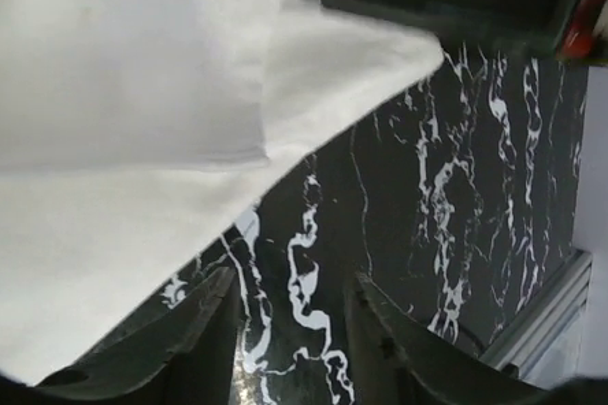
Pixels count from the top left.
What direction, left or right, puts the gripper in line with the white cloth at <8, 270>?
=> left
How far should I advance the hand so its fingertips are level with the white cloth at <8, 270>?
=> 1.8 cm
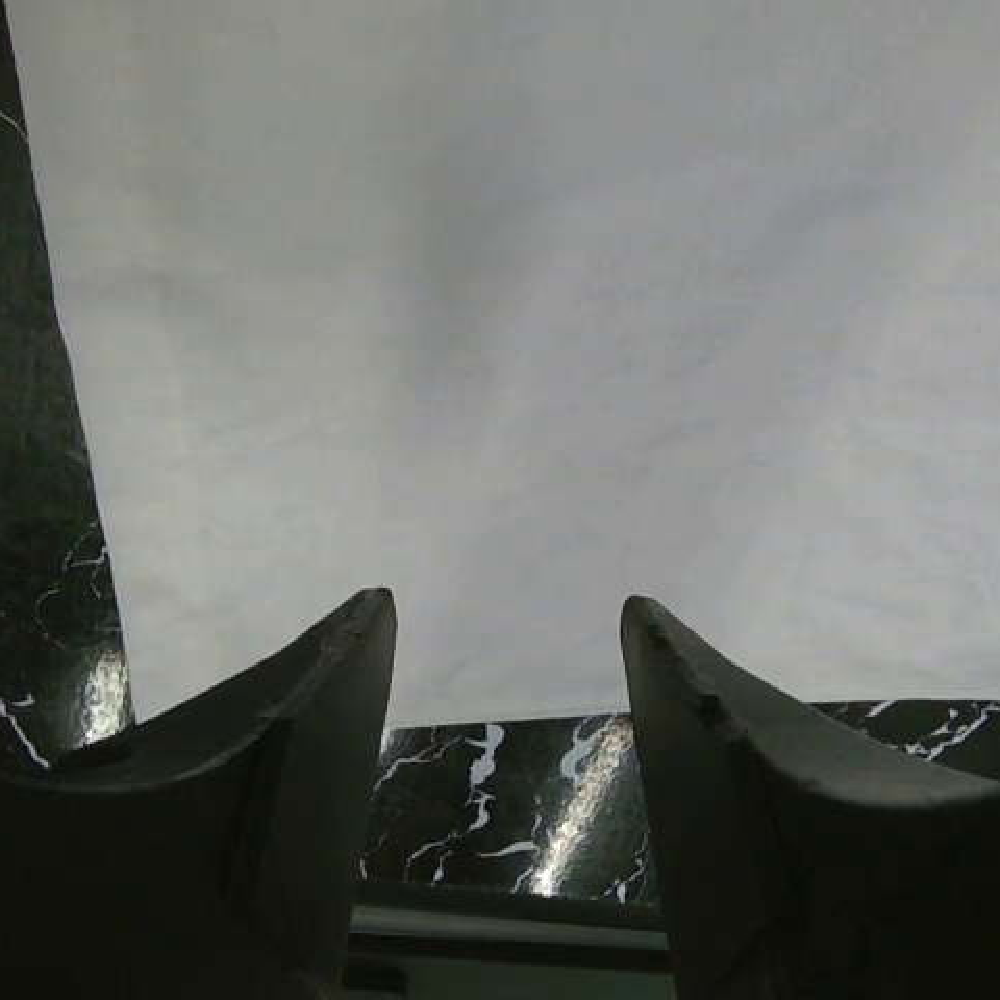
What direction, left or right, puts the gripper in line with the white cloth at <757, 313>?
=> right
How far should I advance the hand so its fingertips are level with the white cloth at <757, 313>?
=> 10.4 cm
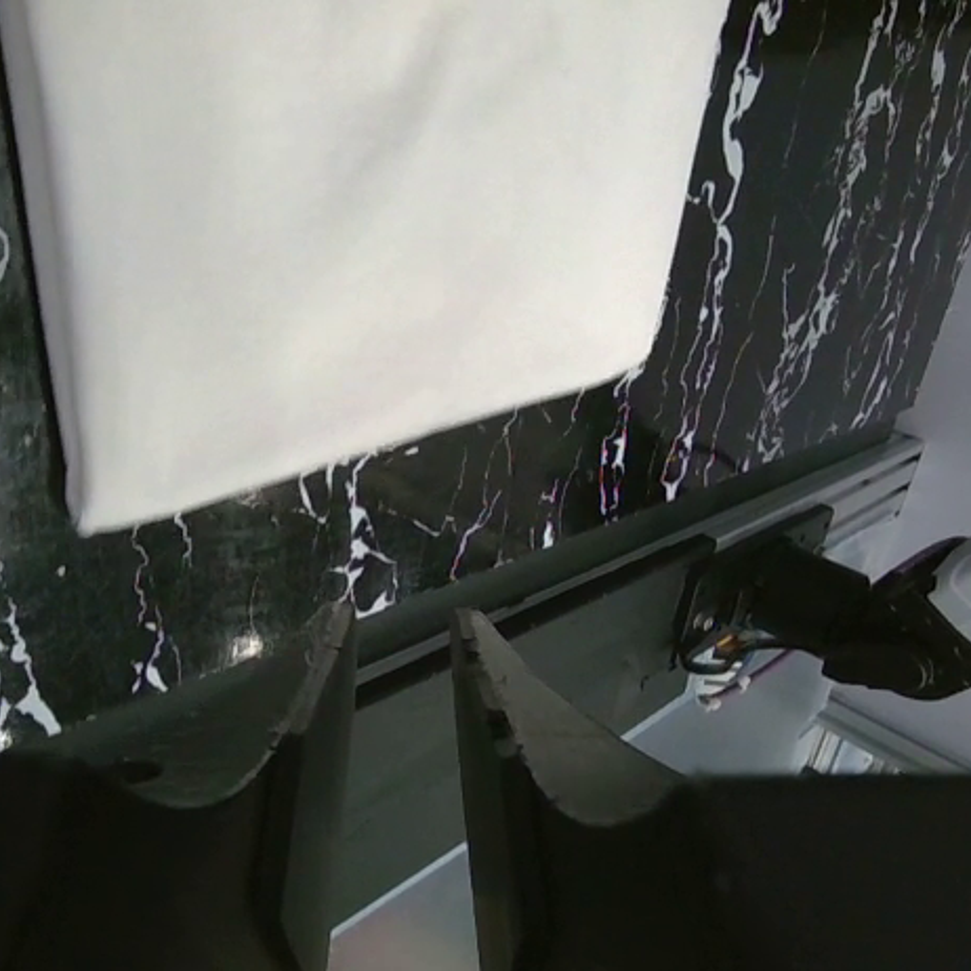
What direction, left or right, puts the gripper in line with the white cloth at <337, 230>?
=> left
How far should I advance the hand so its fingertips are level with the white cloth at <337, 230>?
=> 12.5 cm
